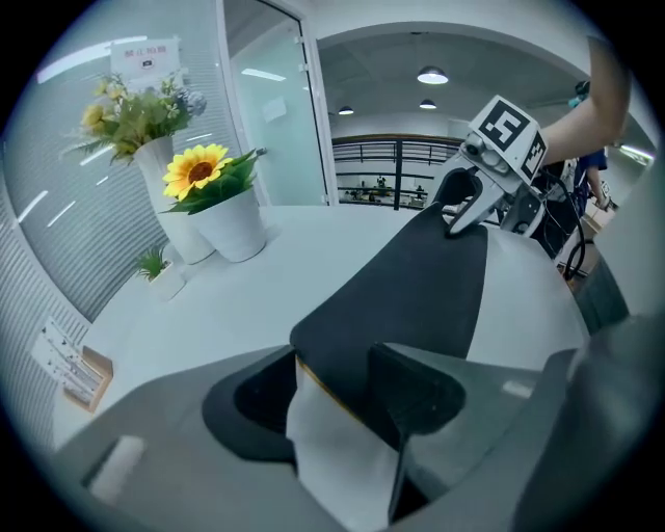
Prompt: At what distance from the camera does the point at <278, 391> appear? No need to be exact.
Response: 0.07 meters

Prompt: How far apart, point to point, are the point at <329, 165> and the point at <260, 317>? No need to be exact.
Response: 1.68 meters

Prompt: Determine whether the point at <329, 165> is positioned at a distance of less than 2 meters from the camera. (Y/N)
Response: Y

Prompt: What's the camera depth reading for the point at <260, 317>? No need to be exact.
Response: 0.15 meters

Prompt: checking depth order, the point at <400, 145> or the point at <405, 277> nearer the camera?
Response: The point at <405, 277>

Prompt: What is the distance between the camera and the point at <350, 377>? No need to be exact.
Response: 0.10 meters

